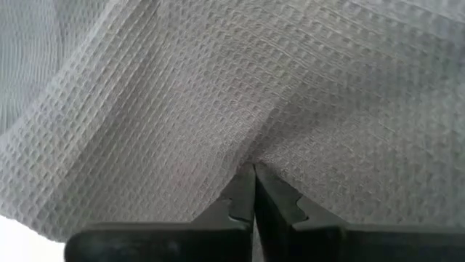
My camera shows the towel located at (254, 148); should I move up or down in this frame to point straight at it? Tell me briefly.
Looks like up.
